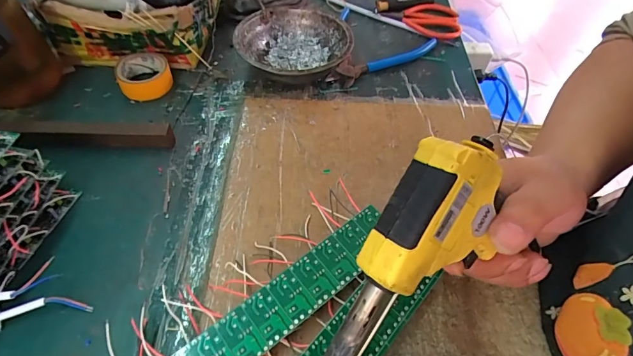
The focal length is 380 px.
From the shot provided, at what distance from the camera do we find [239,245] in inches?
11.92

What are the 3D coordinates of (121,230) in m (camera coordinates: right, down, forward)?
(-0.159, 0.043, 0.312)

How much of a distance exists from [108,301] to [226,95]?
22.9 cm

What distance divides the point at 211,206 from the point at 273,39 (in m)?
0.236

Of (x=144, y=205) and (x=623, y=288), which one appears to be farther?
(x=144, y=205)

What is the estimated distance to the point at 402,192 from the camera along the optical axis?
198 mm

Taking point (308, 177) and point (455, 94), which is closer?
point (308, 177)

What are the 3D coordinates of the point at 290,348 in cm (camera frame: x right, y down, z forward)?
(-1.7, 11.3, 25.7)

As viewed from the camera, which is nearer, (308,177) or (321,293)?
(321,293)

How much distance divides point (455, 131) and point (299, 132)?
0.158m

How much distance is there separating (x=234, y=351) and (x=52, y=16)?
0.377 meters

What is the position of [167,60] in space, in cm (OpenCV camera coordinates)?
(-16.8, -13.3, 42.4)

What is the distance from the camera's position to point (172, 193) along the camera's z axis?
1.096ft

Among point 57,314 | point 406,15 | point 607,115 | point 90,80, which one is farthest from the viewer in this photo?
point 406,15

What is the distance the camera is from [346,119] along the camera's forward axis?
0.389 metres

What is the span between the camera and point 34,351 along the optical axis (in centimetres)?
25.7

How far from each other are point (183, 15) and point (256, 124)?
0.139 metres

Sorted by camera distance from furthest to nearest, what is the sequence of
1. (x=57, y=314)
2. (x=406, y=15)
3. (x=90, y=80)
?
(x=406, y=15), (x=90, y=80), (x=57, y=314)

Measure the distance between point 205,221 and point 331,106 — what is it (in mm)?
176

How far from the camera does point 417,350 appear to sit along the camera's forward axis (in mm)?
262

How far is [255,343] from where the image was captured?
0.812 feet

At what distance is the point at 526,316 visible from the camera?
279 mm

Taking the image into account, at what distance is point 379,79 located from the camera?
1.435ft
